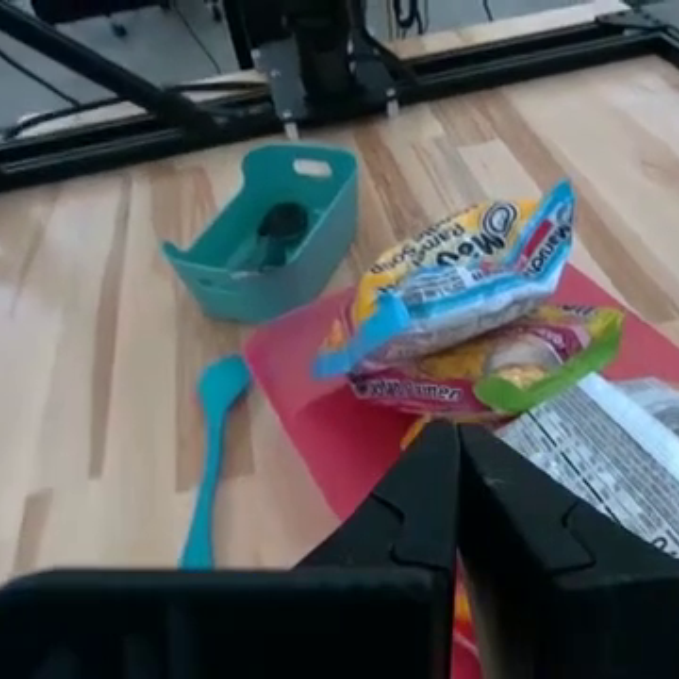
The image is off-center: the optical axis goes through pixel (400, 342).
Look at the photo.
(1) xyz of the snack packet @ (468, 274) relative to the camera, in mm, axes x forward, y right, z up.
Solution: (282, 31, 32)
